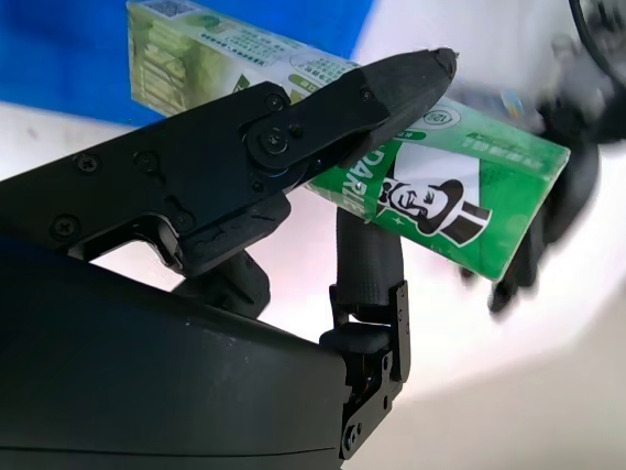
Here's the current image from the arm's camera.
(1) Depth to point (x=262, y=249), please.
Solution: About 398 mm.
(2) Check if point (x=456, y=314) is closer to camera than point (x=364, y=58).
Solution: No.
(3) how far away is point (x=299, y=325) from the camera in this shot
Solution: About 483 mm.
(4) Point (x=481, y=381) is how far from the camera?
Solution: About 745 mm.
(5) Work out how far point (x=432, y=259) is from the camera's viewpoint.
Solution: About 502 mm.
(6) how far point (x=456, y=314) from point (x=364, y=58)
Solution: About 383 mm.
